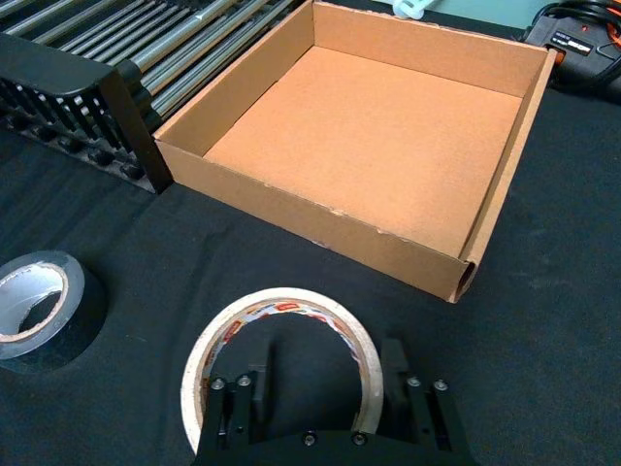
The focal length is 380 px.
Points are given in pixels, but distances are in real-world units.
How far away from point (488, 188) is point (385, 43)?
0.161 metres

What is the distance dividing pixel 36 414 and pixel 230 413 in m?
0.106

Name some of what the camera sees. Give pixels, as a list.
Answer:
- ring (292,304)

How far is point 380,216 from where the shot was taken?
236 millimetres

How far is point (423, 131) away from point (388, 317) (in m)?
0.150

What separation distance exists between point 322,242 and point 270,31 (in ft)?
0.608

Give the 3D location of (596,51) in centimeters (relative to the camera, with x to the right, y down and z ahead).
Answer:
(20.3, -13.4, 27.2)

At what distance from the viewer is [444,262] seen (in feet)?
0.586

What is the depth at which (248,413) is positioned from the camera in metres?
0.142

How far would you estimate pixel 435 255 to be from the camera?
0.178 metres

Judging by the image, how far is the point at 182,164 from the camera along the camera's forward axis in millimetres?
240

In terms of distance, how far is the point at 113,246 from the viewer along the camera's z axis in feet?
0.773

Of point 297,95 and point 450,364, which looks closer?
point 450,364

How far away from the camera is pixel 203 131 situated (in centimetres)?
26.6

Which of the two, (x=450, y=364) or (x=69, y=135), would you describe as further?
(x=69, y=135)

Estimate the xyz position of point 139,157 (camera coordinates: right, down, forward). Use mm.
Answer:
(-105, -49, 229)

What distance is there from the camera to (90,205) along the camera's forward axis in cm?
25.7

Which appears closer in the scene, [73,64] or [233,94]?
[73,64]
